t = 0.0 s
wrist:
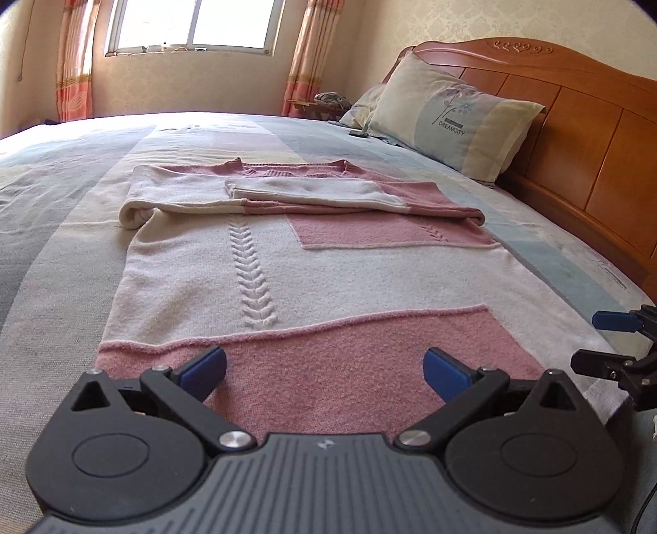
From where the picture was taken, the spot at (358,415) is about fourteen centimetres away.
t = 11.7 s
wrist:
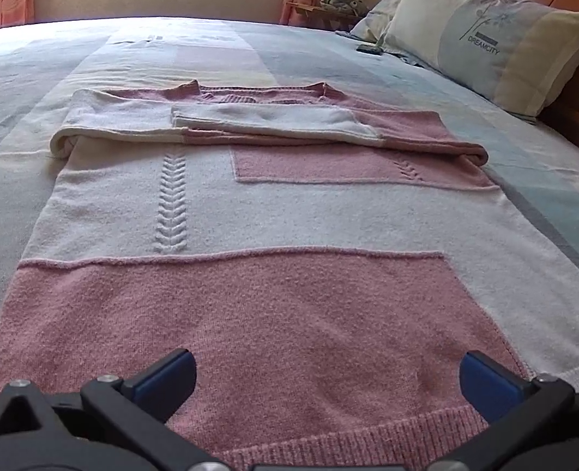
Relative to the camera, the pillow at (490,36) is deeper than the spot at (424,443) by sixty-seven centimetres.
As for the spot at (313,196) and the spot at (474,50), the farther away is the spot at (474,50).
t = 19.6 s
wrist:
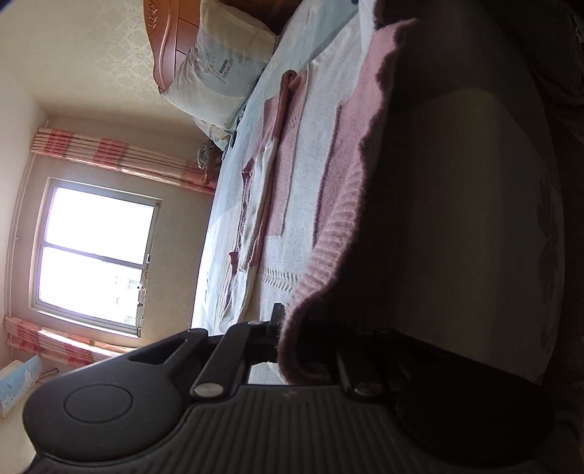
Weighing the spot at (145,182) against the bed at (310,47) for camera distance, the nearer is the bed at (310,47).
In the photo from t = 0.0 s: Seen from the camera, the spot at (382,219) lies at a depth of thirty-six centimetres.
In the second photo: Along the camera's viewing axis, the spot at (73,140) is thirty-three centimetres out.
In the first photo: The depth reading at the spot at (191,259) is twenty-two centimetres.
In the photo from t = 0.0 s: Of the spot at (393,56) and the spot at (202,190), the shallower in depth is the spot at (202,190).
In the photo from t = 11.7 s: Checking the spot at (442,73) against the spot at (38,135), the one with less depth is the spot at (38,135).
